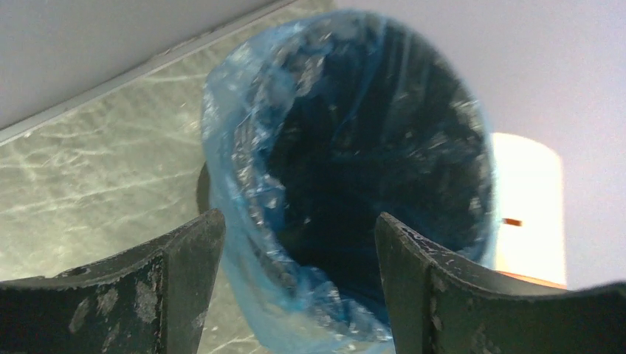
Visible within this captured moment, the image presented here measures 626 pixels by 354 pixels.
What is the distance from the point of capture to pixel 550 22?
39.7 centimetres

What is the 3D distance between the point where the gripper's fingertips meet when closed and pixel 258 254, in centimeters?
3.9

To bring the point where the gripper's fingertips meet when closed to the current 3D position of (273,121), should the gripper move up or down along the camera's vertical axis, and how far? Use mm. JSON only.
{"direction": "up", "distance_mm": 53}

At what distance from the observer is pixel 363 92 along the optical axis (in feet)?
1.01

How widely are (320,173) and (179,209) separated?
186mm

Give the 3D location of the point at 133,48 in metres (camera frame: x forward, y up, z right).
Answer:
(0.386, 0.160, -0.218)

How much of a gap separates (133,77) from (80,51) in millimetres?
81

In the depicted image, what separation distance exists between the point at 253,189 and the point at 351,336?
0.11 meters

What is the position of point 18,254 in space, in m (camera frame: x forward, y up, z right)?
(0.324, -0.077, -0.303)

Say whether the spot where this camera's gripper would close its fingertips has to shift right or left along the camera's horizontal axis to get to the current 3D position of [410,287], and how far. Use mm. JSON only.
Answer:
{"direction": "right", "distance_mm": 36}

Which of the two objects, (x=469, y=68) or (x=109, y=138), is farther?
(x=469, y=68)

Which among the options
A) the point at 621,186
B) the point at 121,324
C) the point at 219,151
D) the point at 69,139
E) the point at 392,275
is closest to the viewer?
the point at 121,324

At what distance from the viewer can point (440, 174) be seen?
0.30m

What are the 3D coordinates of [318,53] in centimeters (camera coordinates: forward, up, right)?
(21.6, 8.5, 0.4)

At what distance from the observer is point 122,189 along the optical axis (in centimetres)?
37.7

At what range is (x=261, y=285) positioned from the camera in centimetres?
17.3

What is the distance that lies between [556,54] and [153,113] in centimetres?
52.8

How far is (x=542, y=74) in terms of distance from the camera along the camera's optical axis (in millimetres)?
436

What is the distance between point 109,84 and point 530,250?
0.53 m

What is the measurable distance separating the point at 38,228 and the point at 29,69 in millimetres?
162

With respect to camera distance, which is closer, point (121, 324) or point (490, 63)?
point (121, 324)

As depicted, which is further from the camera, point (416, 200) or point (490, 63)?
point (490, 63)

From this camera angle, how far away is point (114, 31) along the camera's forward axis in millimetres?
336

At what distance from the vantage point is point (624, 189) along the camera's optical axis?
45.1 centimetres

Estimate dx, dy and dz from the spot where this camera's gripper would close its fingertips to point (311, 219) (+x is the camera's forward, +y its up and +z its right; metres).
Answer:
(0.279, -0.037, 0.006)

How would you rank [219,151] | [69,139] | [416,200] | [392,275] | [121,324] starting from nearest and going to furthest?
[121,324]
[392,275]
[219,151]
[416,200]
[69,139]

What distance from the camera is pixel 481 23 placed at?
0.45m
